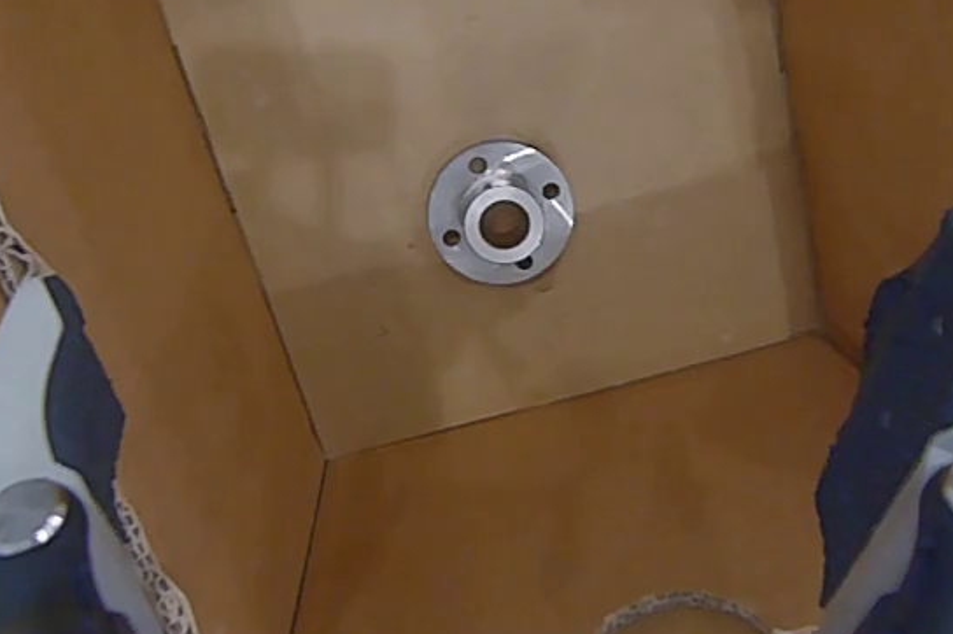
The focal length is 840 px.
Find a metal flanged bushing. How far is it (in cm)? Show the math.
Pixel: (501, 205)
Opposite edges: (457, 271), (544, 154)
Size in the image = √((544 − 457)² + (271 − 154)²) = 146 px
Actual size ≈ 5.6 cm
Distance from the camera = focal length × actual size ÷ size in the image = 840 × 5.6 ÷ 146 = 32.2 cm
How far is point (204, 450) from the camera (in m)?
0.236
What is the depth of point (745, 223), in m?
0.335
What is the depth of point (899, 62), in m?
0.236
